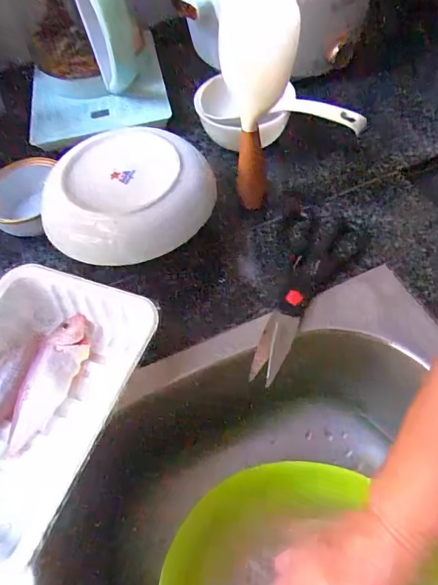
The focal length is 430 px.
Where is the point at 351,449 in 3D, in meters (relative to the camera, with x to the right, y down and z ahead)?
(0.151, 0.178, 0.491)

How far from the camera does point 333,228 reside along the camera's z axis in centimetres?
46.3

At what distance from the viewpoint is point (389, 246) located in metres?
0.45

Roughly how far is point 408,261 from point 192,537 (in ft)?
1.11

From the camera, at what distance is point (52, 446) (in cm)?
35.9

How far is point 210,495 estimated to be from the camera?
1.365 feet

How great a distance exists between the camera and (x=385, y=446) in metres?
0.48

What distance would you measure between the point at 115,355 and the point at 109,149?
20.4cm

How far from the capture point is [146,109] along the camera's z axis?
57.9cm

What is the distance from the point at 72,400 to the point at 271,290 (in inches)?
8.27

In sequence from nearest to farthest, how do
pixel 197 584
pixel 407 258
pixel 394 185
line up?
pixel 197 584, pixel 407 258, pixel 394 185

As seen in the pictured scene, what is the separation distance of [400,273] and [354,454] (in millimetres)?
212

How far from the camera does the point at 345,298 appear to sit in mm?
414

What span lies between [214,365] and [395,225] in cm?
24.7

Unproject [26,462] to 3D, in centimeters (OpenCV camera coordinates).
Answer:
(-15.7, 13.8, 35.1)

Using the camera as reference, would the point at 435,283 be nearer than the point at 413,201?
Yes

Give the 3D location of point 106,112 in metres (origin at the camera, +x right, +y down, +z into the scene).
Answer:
(-0.149, -0.238, 0.569)

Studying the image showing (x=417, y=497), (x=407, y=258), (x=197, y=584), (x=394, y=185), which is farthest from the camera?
(x=394, y=185)

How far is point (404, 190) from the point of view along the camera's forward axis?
1.600 ft

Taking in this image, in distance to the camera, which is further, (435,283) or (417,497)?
(435,283)

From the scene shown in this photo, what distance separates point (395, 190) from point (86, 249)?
1.125 ft

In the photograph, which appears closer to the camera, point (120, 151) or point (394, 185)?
point (120, 151)

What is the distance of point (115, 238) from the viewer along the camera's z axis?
1.319 ft
